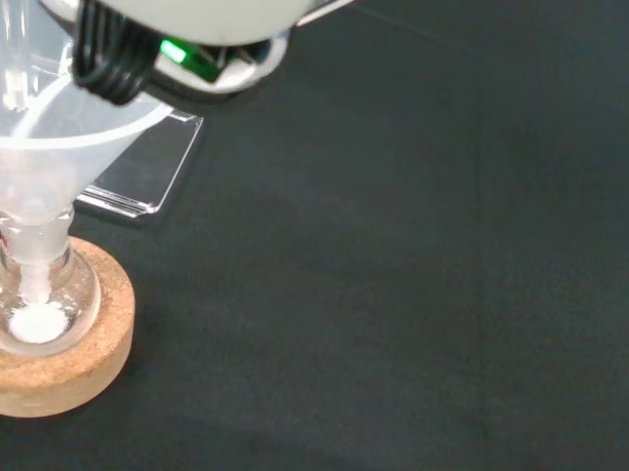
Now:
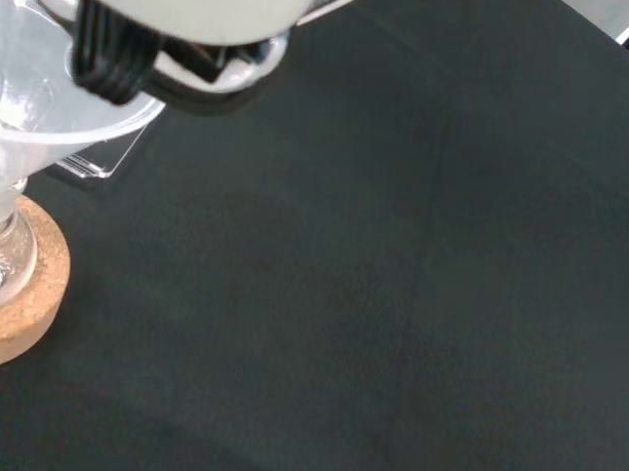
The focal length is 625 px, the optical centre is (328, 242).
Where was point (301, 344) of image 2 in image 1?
[372, 336]
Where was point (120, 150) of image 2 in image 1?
[163, 183]
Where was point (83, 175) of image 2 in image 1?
[134, 215]
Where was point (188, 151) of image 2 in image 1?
[227, 174]
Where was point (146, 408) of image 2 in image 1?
[231, 421]
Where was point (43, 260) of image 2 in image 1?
[108, 294]
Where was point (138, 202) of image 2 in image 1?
[189, 230]
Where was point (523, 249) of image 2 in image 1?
[588, 205]
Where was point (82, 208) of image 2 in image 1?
[138, 245]
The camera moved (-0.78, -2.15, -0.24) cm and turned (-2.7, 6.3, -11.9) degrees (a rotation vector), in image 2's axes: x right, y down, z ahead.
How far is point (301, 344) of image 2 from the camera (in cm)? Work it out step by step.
Match in image 1: (372, 336)
Lens distortion: small
Corrected for the turn = (372, 336) rotated by (2.7, -6.3, 11.9) degrees = (286, 306)
Shift in y = 306 - 344 = -38 px
Pixels from centre = 306 - 242 = 64 px
Depth = (focal length * move down - pixels from centre * move ahead) / shift = (625 * (-2.15) - 64 * (-0.24)) / (-38) = (-1343.75 - (-15.36)) / (-38) = -1328.39 / (-38) = 35.0 cm
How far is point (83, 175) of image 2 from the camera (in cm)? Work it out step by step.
Match in image 1: (134, 215)
Lens distortion: small
Corrected for the turn = (134, 215) rotated by (2.7, -6.3, 11.9) degrees = (69, 135)
Shift in y = 135 - 175 = -40 px
Pixels from centre = 135 - 242 = -107 px
Depth = (focal length * move down - pixels from centre * move ahead) / shift = (625 * (-2.15) - (-107) * (-0.24)) / (-40) = (-1343.75 - 25.68) / (-40) = -1369.43 / (-40) = 34.2 cm
